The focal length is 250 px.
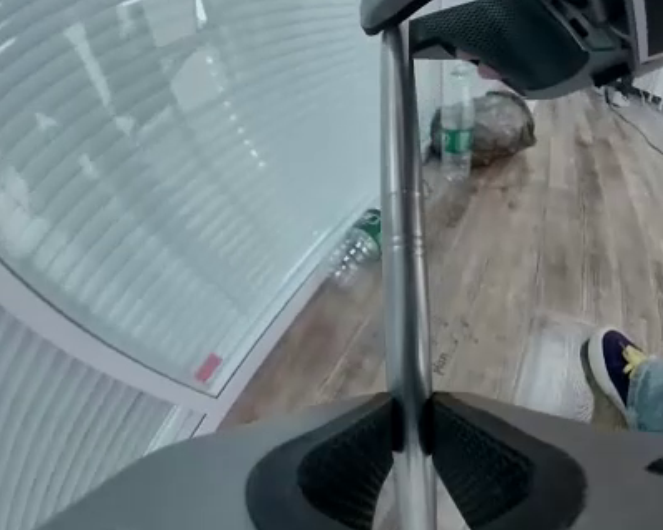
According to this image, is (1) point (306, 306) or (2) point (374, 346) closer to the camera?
(2) point (374, 346)

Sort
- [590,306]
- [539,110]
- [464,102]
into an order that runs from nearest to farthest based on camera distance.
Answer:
[590,306] < [464,102] < [539,110]

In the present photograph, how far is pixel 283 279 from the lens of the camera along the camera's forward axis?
50.4 cm

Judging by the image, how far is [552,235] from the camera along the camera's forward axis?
452mm

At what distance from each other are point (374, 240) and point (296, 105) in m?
0.286

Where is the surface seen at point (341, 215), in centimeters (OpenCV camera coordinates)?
(2.1, -11.5, 58.5)

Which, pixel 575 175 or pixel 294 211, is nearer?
pixel 294 211

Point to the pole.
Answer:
(406, 263)

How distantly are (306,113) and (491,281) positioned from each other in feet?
1.565

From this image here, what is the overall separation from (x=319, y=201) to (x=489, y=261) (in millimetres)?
385

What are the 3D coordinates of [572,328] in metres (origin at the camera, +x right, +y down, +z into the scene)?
(0.435, 0.121, 0.315)

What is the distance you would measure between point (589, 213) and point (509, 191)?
0.814ft

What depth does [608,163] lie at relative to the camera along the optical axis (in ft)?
1.798

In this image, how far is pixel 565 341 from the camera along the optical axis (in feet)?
1.008

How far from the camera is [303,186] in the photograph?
18.70 inches

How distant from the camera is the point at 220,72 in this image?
0.293 m

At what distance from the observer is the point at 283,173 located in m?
0.431

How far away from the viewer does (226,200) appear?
37.0cm
